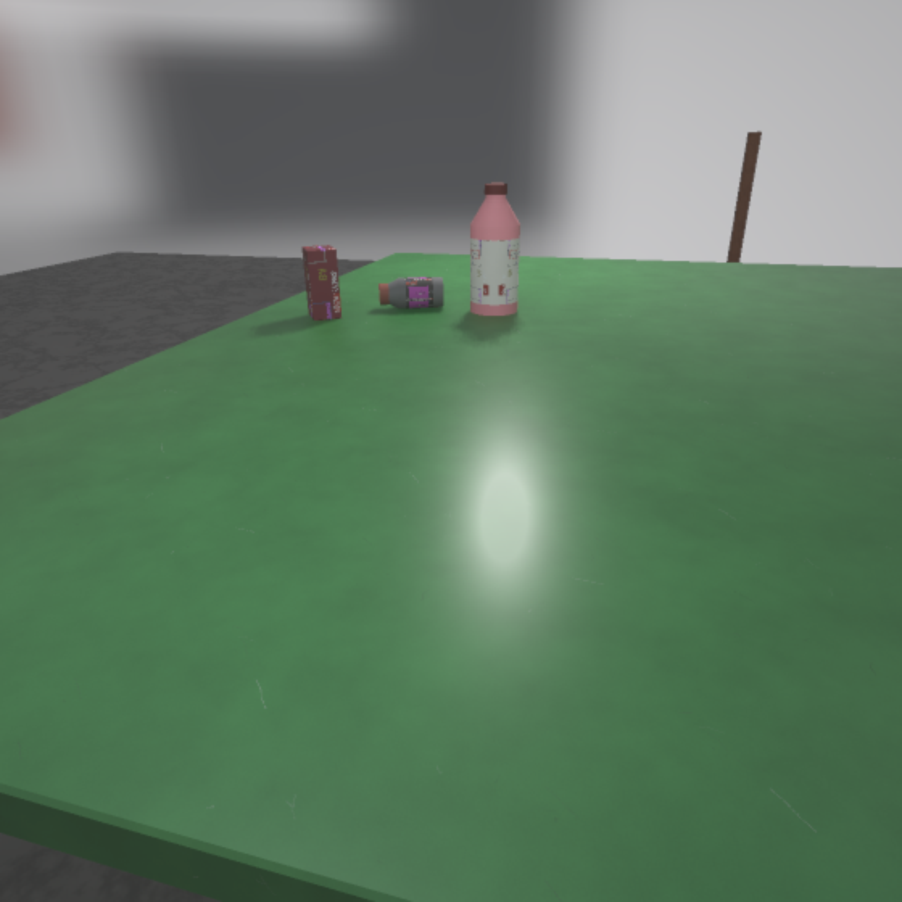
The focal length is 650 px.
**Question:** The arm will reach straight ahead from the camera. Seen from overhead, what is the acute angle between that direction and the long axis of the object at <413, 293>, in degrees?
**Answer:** 82

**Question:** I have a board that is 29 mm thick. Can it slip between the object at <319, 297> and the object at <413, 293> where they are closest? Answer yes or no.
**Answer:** yes

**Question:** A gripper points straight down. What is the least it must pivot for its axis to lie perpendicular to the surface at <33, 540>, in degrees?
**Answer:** 0

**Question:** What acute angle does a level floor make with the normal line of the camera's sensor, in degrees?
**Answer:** 25

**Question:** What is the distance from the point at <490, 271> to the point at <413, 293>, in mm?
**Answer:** 116

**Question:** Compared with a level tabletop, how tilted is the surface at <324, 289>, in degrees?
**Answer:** 90

